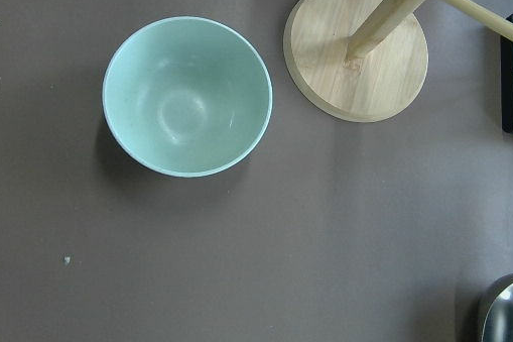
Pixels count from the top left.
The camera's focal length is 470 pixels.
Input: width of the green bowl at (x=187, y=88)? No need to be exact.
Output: 13 cm
